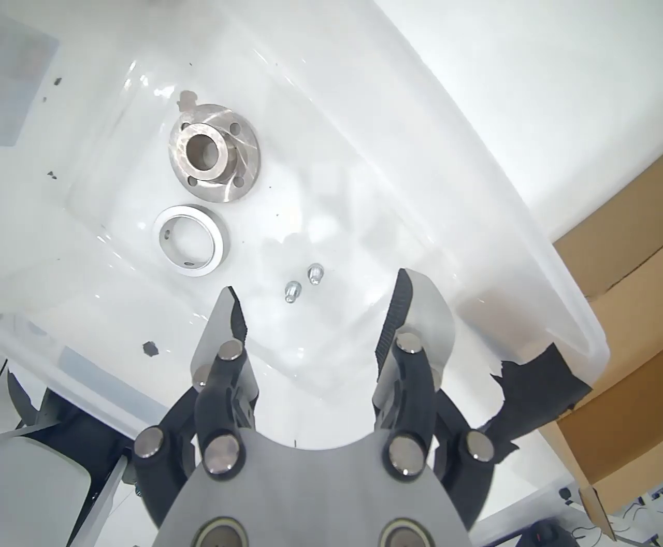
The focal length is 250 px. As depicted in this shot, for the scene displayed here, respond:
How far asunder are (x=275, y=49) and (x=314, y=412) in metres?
0.302

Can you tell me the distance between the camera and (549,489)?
0.303 m

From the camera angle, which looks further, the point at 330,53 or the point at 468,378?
the point at 468,378

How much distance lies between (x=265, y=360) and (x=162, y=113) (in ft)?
0.693

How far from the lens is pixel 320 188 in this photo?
0.590 ft

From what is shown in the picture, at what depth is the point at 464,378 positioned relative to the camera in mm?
242

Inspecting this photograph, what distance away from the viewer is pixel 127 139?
168mm

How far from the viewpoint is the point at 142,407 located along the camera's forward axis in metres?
0.249

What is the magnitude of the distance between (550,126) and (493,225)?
0.082 metres

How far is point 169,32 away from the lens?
144mm

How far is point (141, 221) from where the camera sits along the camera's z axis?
189 millimetres

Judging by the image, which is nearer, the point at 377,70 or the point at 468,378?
the point at 377,70

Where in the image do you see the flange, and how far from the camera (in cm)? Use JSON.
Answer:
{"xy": [214, 153], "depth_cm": 16.3}

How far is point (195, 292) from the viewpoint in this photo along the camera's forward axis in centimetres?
21.0

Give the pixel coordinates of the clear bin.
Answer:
(441, 171)

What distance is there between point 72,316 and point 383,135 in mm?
295

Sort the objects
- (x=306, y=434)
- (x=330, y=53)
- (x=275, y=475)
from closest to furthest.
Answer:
(x=275, y=475), (x=330, y=53), (x=306, y=434)

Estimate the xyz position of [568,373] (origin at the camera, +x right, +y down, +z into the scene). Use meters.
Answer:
(0.123, 0.048, 0.115)

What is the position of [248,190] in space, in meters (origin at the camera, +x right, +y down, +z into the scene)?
(-0.052, -0.061, 0.178)
